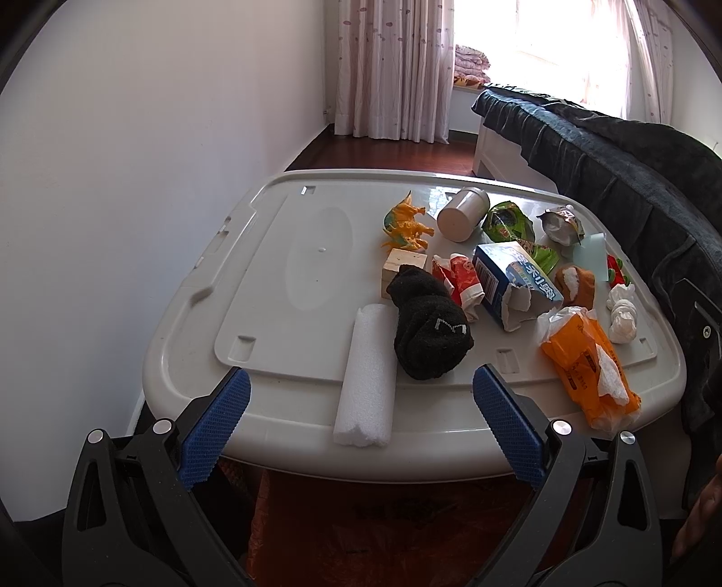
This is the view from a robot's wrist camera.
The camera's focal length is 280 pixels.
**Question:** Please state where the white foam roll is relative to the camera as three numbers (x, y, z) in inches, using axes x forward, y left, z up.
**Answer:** (7.3, -0.1, -2.2)

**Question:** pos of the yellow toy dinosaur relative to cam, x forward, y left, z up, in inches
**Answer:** (11.7, -1.9, 3.0)

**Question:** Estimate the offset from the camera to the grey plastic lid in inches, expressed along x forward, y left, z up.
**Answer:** (10.8, 3.7, 0.5)

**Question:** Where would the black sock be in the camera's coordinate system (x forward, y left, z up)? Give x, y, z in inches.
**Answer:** (6.9, -1.6, -0.9)

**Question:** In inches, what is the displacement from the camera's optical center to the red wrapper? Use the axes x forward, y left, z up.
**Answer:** (9.4, -3.4, 0.5)

